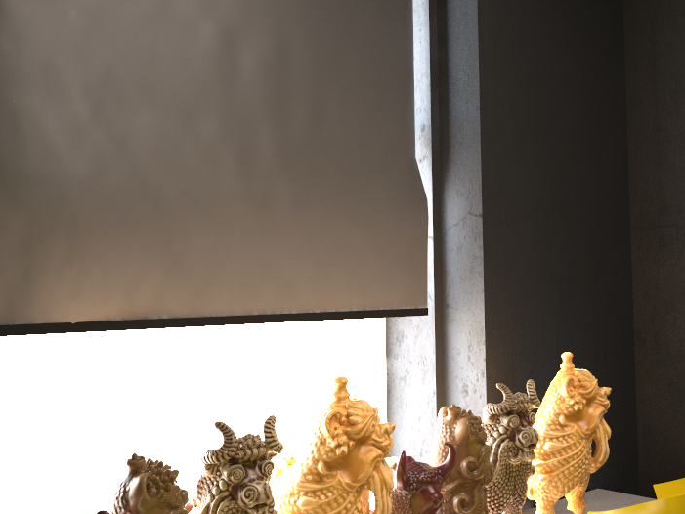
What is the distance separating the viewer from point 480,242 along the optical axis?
133 inches

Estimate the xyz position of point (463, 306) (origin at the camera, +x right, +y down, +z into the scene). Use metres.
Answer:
(0.48, 0.20, 3.44)

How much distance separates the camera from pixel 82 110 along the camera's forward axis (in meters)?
2.49

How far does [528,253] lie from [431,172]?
52 centimetres

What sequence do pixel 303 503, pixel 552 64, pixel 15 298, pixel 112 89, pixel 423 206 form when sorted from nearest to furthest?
pixel 303 503 → pixel 15 298 → pixel 112 89 → pixel 423 206 → pixel 552 64

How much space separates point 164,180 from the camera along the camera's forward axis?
267 centimetres

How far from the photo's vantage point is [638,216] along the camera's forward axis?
4082mm

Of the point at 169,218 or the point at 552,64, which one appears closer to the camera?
the point at 169,218

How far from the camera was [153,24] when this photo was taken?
2.67 m

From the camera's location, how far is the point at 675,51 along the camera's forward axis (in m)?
3.95

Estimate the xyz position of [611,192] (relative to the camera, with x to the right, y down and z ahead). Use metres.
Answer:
(1.25, -0.30, 4.01)

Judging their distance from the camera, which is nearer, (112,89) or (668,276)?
(112,89)

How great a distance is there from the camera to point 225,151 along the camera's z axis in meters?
2.84

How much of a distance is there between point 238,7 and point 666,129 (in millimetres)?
2158

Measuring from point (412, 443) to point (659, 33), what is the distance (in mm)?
2207

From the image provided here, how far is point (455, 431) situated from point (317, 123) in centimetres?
121

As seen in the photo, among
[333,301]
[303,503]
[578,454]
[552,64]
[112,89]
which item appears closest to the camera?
[303,503]

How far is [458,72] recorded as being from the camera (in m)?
3.47

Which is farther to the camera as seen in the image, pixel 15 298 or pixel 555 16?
pixel 555 16

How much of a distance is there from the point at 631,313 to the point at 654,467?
28.1 inches

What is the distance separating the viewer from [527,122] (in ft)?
11.8

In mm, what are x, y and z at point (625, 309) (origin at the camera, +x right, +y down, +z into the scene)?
(1328, 244, 4058)

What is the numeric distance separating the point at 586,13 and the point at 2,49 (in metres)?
2.65
